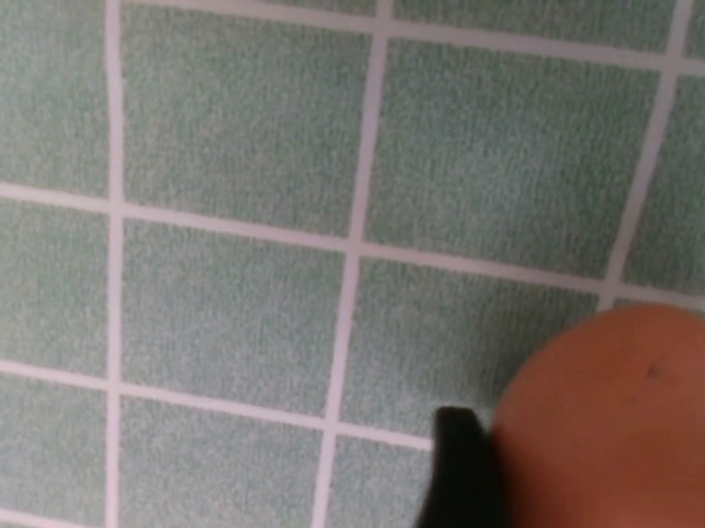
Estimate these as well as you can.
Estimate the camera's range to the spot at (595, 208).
approx. 12.1 cm
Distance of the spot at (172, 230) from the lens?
approx. 13.3 cm
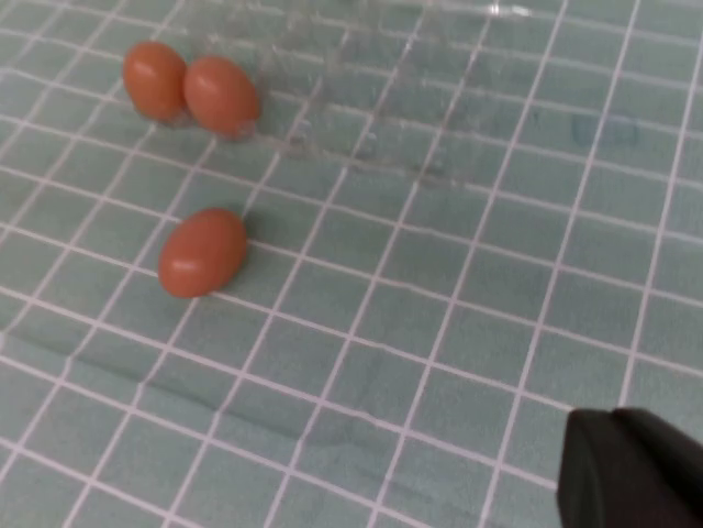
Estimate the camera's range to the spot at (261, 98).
approx. 46.8 cm
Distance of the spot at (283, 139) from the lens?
approx. 44.7 cm
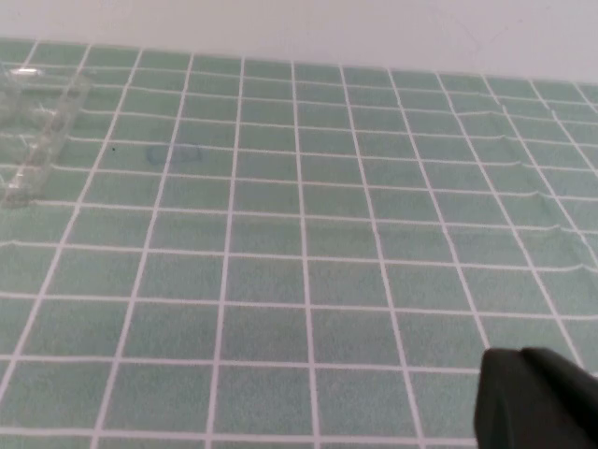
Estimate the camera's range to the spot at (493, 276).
approx. 35.9 cm
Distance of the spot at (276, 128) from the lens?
approx. 46.5 cm
